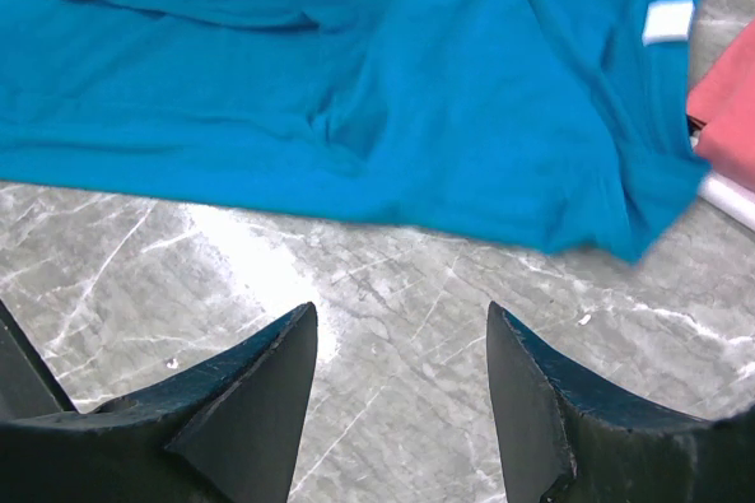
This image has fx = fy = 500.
my fingertips and the small white neck tag at (669, 19): how far apart, in centimetres? Just the number.
Answer: 25.4
Along the approach direction, how far must the gripper still advance to reach the teal cloth at (479, 96), in centimetres? Just the number.
Answer: 19.8
distance left right from fingers to the teal cloth at (479, 96), in centimetres? Just the number. Count right as positive.
Answer: 4.3
